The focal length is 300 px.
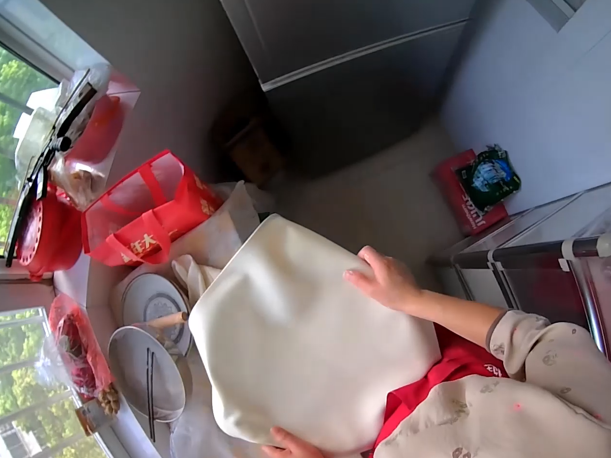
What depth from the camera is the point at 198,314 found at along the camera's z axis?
44.4cm

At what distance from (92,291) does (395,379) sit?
2.872 feet

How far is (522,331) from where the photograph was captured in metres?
0.285

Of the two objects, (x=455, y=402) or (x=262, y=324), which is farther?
(x=262, y=324)

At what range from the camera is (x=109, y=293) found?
0.723 meters

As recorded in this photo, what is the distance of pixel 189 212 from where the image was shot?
595 mm

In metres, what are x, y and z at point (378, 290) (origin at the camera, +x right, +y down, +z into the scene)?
(0.106, 0.090, 0.420)

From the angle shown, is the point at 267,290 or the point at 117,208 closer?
the point at 267,290

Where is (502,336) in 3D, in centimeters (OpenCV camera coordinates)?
(24.8, 13.4, 30.0)

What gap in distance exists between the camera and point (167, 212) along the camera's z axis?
21.77 inches

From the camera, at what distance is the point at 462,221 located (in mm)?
1194

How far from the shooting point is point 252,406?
0.428 meters

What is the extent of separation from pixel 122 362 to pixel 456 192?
54.45 inches

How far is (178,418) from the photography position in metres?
0.557

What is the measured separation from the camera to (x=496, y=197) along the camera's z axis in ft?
3.466

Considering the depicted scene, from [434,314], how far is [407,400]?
0.509 feet

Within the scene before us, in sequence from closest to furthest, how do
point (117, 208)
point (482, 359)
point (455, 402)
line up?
point (455, 402) < point (482, 359) < point (117, 208)

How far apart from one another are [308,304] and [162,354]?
0.431 metres

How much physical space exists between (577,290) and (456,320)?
0.237 metres

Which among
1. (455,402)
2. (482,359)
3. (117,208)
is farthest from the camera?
(117,208)

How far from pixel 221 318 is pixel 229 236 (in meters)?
0.274

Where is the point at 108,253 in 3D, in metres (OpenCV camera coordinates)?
(-0.461, 0.039, 0.579)

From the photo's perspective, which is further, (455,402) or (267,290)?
(267,290)
